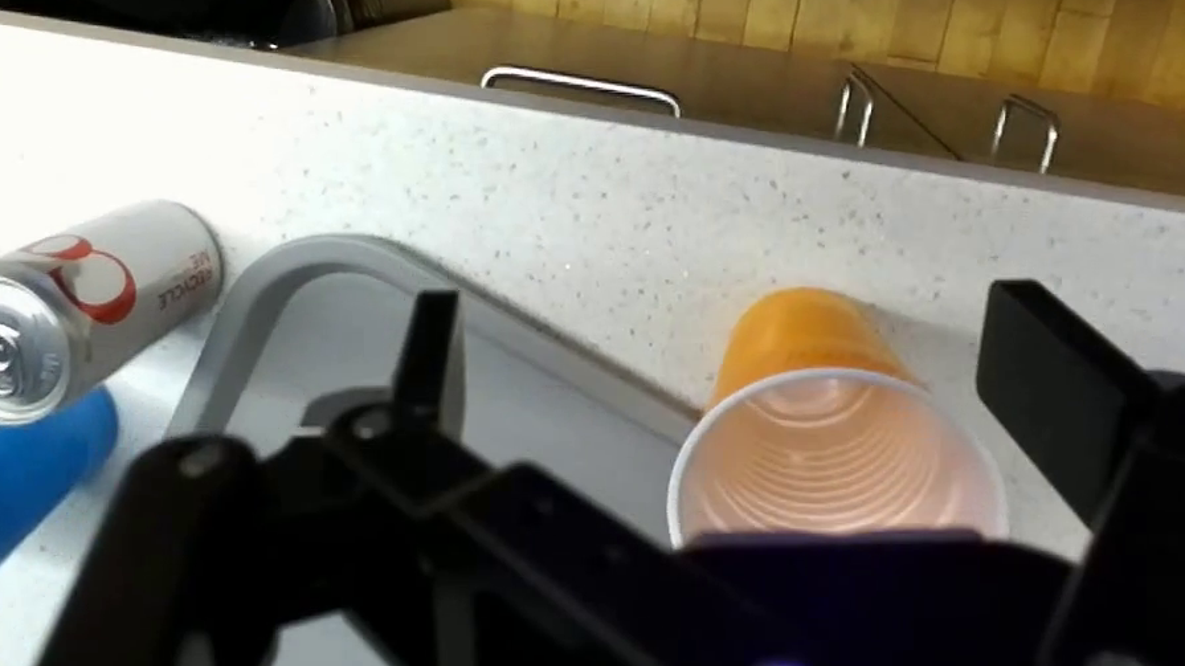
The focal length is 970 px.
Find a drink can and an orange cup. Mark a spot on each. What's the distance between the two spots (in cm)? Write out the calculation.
Drink can: at (58, 307), depth ~ 32.0 cm
Orange cup: at (829, 453), depth ~ 36.3 cm
Gap in the image plane ~ 27.4 cm
Depth gap = 36.3 - 32.0 = 4.3 cm
Total distance = sqrt(gap in the image plane**2 + depth gap**2) = sqrt(27.4**2 + 4.3**2) = 27.7 cm
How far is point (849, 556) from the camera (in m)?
0.09
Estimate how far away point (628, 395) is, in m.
0.38
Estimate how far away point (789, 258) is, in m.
0.37
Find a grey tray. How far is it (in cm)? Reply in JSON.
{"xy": [305, 340], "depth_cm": 41.8}
